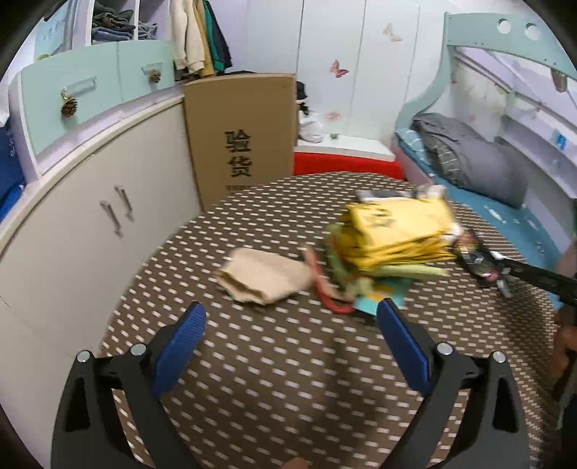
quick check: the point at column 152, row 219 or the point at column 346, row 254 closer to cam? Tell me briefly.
The point at column 346, row 254.
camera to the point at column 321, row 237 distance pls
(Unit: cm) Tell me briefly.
22.8 cm.
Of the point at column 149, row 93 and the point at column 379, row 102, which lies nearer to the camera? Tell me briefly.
The point at column 149, row 93 is closest.
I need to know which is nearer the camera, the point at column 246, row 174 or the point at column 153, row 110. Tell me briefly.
That's the point at column 153, row 110.
